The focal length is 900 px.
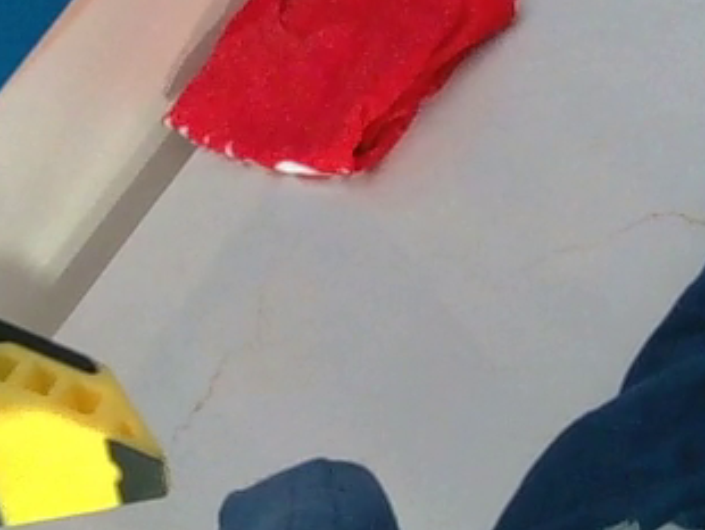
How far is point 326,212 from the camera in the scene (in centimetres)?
60.3

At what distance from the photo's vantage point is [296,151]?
623mm

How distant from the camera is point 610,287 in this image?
0.446 metres

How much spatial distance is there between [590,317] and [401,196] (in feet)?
0.553

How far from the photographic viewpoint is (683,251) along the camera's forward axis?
0.435 metres

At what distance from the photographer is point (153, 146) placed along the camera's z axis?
31.04 inches

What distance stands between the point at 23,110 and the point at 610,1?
1.437 feet

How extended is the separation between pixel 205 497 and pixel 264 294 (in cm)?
14.2

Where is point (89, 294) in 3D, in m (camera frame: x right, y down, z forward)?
(-0.208, 0.024, 0.710)

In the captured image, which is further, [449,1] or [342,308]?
[449,1]

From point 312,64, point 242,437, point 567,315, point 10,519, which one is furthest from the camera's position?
point 312,64

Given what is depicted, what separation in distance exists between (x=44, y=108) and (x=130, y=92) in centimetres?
7.5

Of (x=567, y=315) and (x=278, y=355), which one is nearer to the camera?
(x=567, y=315)

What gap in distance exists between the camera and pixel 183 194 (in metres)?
0.716

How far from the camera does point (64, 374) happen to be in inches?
9.42

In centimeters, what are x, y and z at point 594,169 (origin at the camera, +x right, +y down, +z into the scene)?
(13.2, -5.1, 49.7)

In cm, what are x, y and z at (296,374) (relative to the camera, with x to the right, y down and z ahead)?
(-3.3, 6.6, 53.1)

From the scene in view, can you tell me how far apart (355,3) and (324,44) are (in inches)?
1.45

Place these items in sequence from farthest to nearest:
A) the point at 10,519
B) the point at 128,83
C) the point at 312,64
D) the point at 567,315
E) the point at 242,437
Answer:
the point at 128,83, the point at 312,64, the point at 242,437, the point at 567,315, the point at 10,519

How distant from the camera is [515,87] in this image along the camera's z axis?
0.571 metres

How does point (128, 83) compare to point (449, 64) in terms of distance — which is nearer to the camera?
point (449, 64)

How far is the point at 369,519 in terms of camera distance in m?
0.117

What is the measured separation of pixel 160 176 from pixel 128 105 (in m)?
0.062
